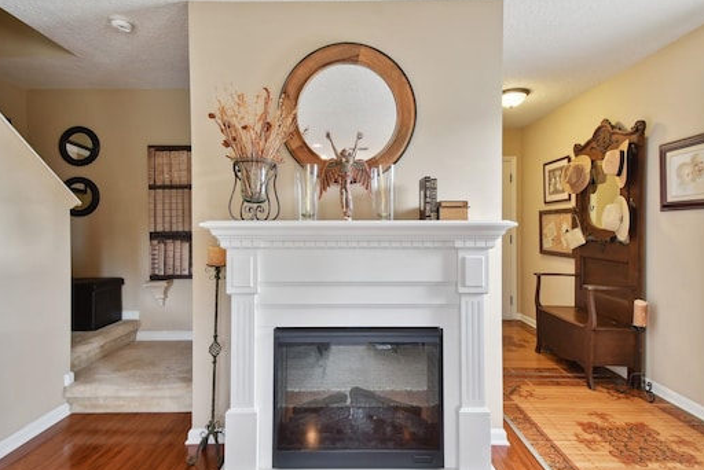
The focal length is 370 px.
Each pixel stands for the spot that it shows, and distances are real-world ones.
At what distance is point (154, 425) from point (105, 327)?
1311 millimetres

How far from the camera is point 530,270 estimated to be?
15.0 ft

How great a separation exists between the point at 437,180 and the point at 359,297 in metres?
0.85

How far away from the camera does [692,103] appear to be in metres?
2.48

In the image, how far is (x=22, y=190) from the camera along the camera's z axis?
2.18 m

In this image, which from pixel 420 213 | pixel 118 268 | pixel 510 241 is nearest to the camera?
pixel 420 213

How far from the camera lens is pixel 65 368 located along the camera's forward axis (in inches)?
97.8

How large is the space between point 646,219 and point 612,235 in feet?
0.94

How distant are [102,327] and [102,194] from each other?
4.14 feet

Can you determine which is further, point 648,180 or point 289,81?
point 648,180

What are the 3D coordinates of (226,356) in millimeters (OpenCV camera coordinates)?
(-729, 704, 2143)

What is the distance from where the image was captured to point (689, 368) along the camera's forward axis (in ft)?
8.16

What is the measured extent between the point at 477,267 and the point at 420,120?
3.05ft

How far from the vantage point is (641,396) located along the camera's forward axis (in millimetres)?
2725

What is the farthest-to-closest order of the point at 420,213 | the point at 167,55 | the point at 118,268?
the point at 118,268 → the point at 167,55 → the point at 420,213

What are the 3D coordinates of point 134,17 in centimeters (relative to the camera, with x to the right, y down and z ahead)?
(-133, -133, 223)

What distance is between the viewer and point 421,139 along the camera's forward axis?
2161 millimetres

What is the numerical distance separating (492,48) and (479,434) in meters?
2.07

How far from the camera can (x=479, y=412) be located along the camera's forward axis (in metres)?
1.79

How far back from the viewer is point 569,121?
3.75m

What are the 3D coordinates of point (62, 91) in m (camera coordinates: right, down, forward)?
(-2.74, -1.36, 3.46)

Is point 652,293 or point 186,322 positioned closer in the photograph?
point 652,293

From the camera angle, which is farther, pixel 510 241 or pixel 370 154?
pixel 510 241
